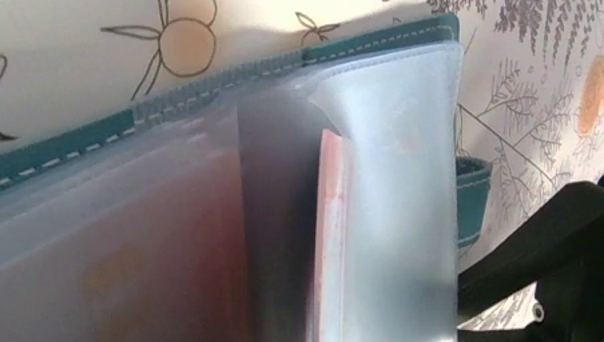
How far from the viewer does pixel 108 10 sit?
78 mm

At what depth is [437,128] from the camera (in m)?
0.143

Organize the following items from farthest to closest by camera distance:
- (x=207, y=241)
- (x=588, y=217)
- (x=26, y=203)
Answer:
(x=588, y=217)
(x=207, y=241)
(x=26, y=203)

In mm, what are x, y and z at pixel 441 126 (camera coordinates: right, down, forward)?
(35, -11, 145)

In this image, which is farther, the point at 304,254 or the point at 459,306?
the point at 459,306

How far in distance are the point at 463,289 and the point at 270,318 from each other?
7.3cm

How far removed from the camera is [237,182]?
0.099 metres

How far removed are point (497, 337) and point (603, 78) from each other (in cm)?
18.0

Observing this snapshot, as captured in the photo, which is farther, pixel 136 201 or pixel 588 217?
pixel 588 217

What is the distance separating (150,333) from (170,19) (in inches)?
1.86

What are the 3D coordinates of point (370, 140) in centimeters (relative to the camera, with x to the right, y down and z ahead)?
(1.5, -0.6, 12.4)

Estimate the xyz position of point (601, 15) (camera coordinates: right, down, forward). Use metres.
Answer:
(0.138, -0.072, 0.264)

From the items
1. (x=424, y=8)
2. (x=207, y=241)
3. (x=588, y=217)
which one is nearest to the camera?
(x=207, y=241)

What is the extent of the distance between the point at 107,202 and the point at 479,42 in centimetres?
12.6

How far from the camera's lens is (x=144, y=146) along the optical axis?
0.277 ft

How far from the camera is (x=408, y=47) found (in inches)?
5.35

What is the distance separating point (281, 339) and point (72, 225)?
0.164ft

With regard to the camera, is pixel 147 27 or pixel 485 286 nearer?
pixel 147 27

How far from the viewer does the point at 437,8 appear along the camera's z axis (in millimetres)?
146

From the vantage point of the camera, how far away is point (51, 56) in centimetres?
7.3

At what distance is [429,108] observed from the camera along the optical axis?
14.0 centimetres

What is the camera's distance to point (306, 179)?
0.112 metres
